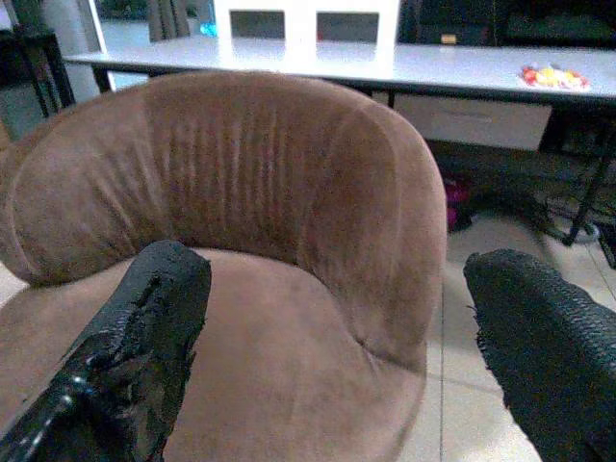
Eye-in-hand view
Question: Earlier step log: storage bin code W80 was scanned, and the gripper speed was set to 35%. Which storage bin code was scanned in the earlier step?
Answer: W80

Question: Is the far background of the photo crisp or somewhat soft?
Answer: Somewhat soft

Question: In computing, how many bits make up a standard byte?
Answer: Eight bits

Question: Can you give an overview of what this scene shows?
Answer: A brown, plush-looking chair with a curved back fills much of the view, with two dark gripper fingers reaching in from the lower edges. Behind it is a long, light-topped table with a small colorful item on it. The floor is covered in pale tiles.

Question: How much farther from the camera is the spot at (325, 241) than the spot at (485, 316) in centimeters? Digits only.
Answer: 59.4

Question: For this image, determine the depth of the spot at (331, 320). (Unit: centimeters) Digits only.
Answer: 65.8

